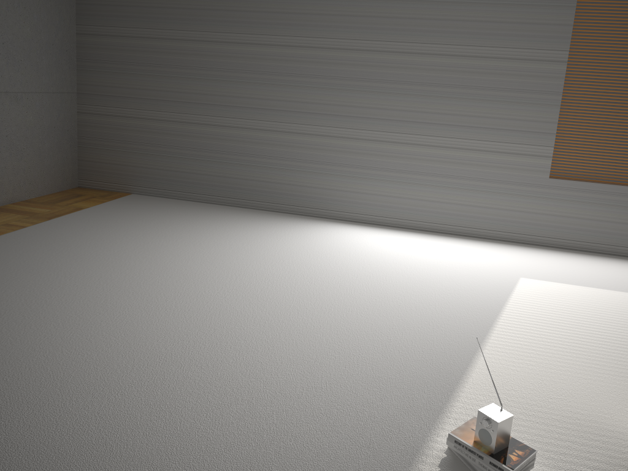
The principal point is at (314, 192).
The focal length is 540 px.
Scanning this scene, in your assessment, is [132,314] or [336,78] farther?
[336,78]

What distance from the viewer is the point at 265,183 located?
580 cm

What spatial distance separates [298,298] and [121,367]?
1.27 meters

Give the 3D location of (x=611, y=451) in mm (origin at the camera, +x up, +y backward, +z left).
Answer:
(-1051, -2195, -1203)

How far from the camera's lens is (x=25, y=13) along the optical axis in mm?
5283

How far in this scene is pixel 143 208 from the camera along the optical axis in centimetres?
559

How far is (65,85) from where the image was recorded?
595cm

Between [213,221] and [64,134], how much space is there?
216 centimetres

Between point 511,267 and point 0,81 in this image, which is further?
point 0,81

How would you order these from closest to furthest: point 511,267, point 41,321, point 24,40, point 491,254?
point 41,321, point 511,267, point 491,254, point 24,40

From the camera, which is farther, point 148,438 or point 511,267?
point 511,267

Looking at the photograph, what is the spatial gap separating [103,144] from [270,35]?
2310mm

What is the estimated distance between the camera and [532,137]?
509 centimetres

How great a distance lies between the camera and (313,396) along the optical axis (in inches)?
95.7

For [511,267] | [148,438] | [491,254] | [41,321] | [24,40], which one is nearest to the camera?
[148,438]

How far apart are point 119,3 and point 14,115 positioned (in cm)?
163

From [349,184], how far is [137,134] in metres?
2.46

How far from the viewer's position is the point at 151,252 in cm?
423

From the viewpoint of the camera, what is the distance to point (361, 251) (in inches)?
183

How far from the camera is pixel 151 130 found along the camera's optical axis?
6.01 m

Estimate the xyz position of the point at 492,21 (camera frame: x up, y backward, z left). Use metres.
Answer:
(1.57, -4.99, -1.65)

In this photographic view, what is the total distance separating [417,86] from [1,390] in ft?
13.8

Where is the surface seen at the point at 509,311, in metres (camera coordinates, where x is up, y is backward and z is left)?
(-0.79, -3.56, -1.28)
